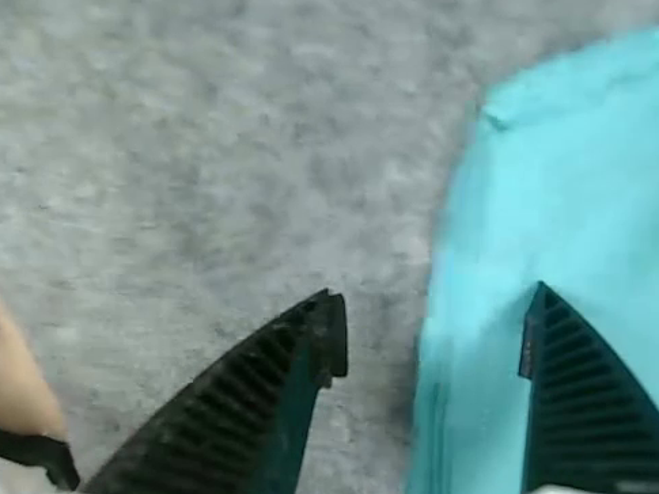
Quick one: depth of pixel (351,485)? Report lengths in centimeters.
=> 16cm.
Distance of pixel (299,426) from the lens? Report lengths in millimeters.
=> 113mm.
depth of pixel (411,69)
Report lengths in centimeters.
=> 10cm.
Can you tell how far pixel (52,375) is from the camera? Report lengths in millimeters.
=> 157mm.
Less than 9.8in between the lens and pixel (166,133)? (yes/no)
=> Yes.
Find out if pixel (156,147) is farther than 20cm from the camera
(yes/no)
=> No.
